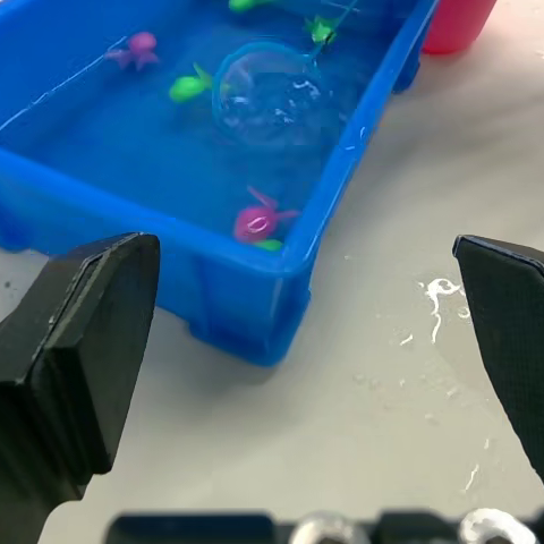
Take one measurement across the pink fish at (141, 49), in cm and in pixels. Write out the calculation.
Real size ~ 2.8 cm
Edge pixels: (117, 60), (156, 44)
Size in the image = sqrt((156 - 117)**2 + (60 - 44)**2) = 42 px
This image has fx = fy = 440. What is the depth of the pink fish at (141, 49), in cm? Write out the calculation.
Distance = focal length * real size / size in the image = 440 * 2.8 / 42 = 29.3 cm
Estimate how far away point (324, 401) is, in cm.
19.5
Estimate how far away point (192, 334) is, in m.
0.211
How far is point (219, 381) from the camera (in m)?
0.197
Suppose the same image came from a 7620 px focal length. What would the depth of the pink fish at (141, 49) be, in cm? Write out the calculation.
Distance = focal length * real size / size in the image = 7620 * 2.8 / 42 = 508.0 cm
